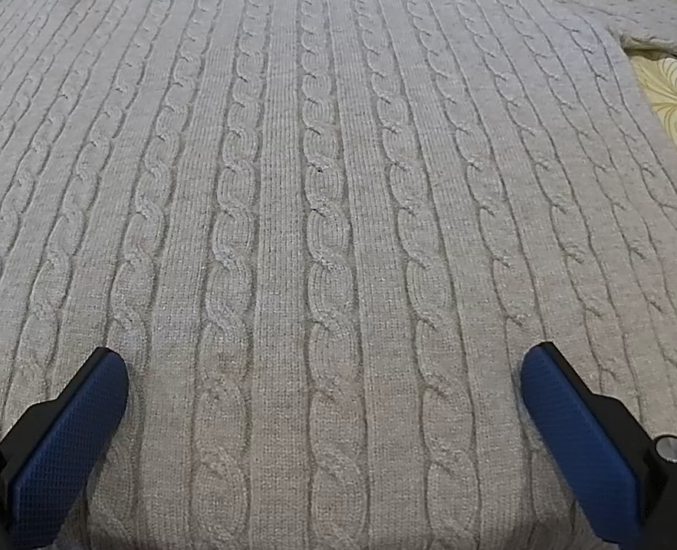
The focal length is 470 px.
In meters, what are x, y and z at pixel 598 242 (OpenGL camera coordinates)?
(0.088, 0.009, -0.143)

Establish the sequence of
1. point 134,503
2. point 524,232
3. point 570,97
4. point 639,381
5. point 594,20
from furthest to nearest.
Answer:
1. point 594,20
2. point 570,97
3. point 524,232
4. point 639,381
5. point 134,503

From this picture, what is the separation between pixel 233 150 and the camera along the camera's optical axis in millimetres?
158

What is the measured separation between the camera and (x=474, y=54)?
19.8 centimetres

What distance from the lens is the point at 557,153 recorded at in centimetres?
16.4

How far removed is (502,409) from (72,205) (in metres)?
0.145

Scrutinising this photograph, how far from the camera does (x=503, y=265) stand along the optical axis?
0.450 feet

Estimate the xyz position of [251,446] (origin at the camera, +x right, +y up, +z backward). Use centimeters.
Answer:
(-2.0, -4.1, -10.7)

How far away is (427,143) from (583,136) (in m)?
0.070

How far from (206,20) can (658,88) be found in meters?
0.247

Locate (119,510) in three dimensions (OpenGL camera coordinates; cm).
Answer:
(-5.1, -5.8, -9.4)

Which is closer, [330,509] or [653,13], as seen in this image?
[330,509]

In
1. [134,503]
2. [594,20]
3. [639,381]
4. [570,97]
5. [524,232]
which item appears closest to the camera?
[134,503]

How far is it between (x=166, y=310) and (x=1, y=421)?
0.059 metres

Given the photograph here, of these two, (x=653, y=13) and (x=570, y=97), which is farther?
(x=653, y=13)

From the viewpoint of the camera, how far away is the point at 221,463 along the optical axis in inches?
4.09

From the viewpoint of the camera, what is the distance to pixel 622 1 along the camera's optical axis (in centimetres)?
25.6

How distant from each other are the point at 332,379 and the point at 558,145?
12.6cm

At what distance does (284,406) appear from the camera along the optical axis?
0.369 ft

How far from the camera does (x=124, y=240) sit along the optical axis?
13.4 cm

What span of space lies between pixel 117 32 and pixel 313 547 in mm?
245

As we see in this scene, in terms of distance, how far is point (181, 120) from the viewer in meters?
0.166

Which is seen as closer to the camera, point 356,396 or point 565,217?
point 356,396
